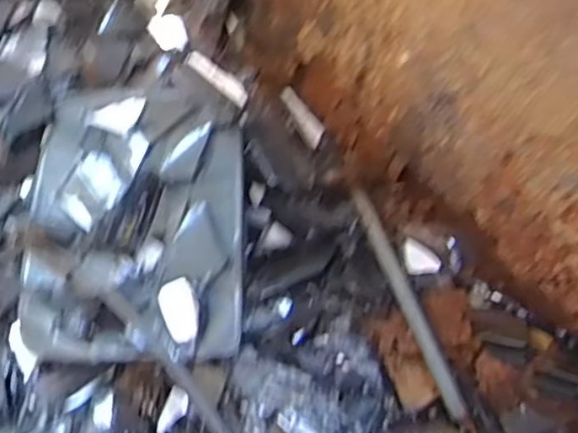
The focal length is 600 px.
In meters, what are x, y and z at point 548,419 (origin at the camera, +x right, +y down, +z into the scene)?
(0.233, 0.182, 0.576)

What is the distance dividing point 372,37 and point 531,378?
1.156ft

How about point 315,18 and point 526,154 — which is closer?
point 526,154

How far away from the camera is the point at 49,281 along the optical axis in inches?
21.06

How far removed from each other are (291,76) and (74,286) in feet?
1.10

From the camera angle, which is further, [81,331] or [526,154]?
[81,331]

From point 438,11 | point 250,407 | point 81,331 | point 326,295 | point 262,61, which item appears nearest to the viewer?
point 438,11

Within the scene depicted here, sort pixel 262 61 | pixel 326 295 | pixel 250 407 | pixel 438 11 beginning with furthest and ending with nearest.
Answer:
pixel 262 61
pixel 326 295
pixel 250 407
pixel 438 11

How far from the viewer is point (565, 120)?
39.6 centimetres

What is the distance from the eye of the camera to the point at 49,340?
0.53m

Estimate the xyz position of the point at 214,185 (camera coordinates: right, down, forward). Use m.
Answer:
(-0.073, -0.030, 0.581)

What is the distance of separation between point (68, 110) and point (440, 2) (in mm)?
386

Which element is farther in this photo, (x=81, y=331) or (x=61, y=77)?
(x=61, y=77)

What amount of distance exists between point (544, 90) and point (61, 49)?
0.52m

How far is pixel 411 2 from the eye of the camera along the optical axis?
1.492 feet

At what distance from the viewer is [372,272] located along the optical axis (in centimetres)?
62.9

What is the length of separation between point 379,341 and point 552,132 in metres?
0.29

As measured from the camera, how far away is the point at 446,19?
43.3 centimetres

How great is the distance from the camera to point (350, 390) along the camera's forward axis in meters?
0.57

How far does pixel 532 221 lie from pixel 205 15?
43.6 cm

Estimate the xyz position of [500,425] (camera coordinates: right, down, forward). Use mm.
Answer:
(198, 196, 598)

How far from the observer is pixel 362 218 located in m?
0.64

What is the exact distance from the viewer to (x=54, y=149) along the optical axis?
592 millimetres
